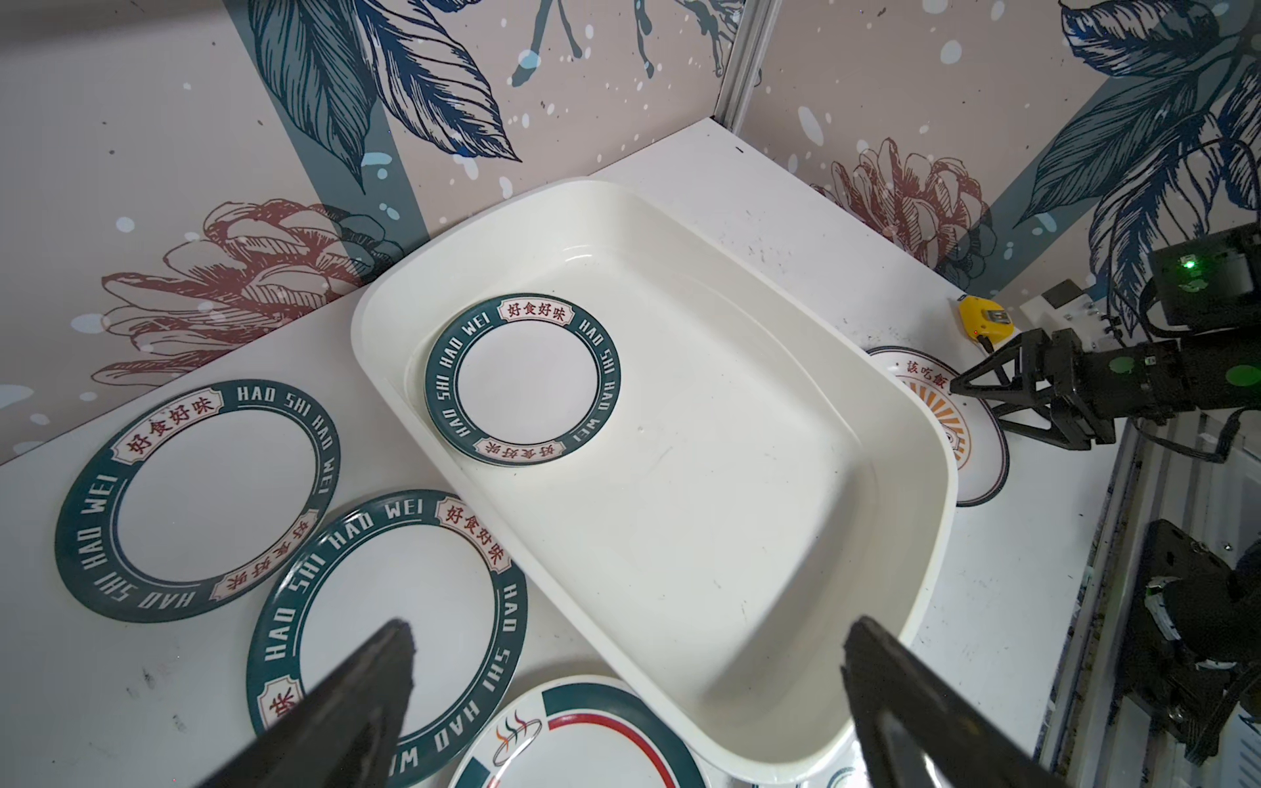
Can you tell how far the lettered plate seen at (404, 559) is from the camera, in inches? Maybe 13.5 inches.
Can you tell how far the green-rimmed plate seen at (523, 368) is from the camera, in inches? Maybe 17.2 inches.
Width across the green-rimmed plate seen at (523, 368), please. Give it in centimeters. I'd put it at 18.0 centimeters.
